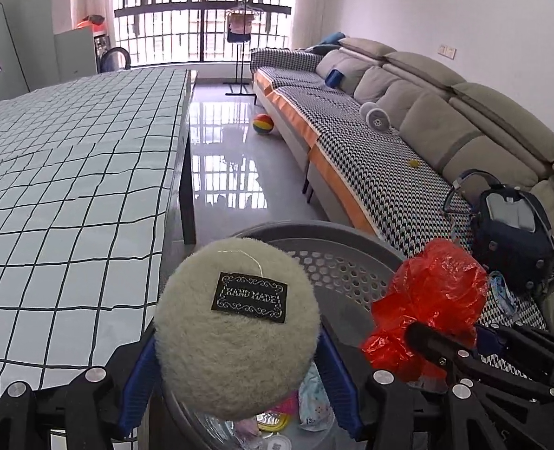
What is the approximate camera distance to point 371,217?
870mm

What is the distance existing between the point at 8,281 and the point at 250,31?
3.47 metres

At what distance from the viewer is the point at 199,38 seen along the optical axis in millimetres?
3094

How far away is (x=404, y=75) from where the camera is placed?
160.6 centimetres

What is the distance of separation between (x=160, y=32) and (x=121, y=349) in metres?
4.08

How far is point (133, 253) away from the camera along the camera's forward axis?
0.21m

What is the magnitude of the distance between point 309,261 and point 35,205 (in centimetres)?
33.1

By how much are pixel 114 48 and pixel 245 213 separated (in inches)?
107.14

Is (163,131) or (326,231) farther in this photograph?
(163,131)

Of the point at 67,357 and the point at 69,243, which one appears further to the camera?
the point at 69,243

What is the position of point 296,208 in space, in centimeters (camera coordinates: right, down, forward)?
(10.4, -8.8, 154.4)

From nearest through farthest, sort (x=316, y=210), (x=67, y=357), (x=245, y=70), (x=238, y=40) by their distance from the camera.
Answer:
(x=67, y=357) → (x=316, y=210) → (x=238, y=40) → (x=245, y=70)

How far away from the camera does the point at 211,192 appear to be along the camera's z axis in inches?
61.58

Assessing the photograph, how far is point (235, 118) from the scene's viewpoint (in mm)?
2455

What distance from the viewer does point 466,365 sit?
4.00 inches

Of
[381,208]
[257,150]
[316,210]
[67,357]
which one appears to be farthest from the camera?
[257,150]

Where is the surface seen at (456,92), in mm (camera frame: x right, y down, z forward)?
(1043, -763, 1262)

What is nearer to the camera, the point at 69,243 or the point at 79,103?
the point at 69,243

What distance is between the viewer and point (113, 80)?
67.8 cm

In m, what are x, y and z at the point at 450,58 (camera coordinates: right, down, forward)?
(1.249, -1.176, 1.467)

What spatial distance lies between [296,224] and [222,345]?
22.5cm

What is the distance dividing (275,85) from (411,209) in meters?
1.47

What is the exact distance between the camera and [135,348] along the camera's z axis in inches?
3.24
